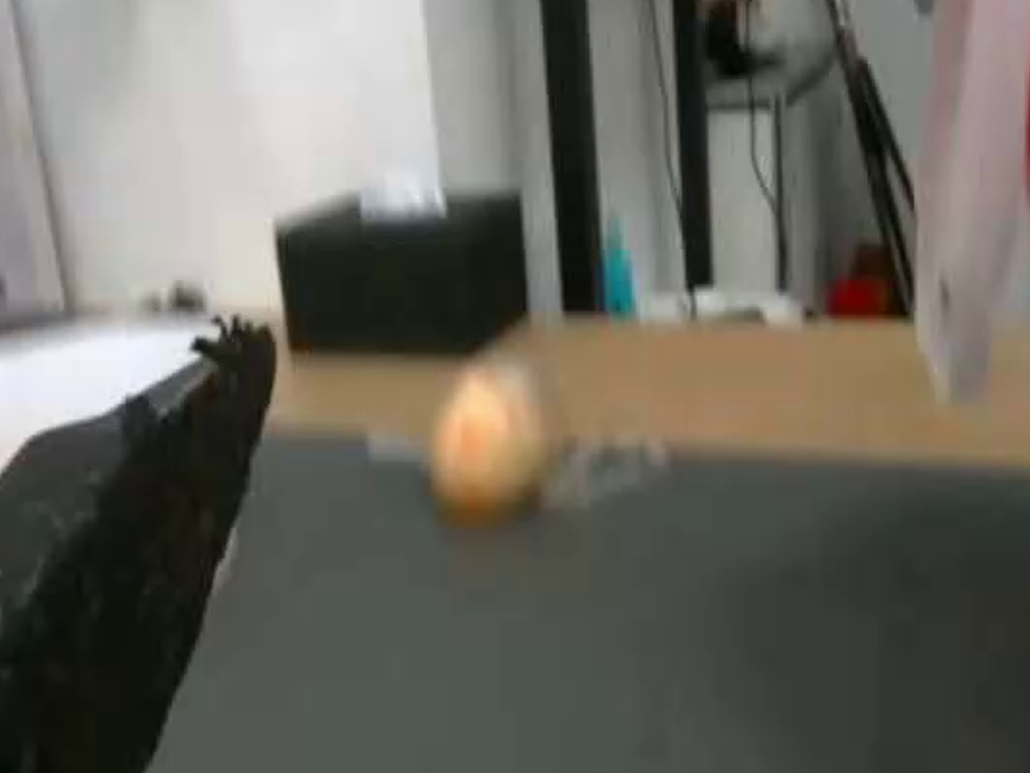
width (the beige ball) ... 0.073 m
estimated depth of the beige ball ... 0.558 m
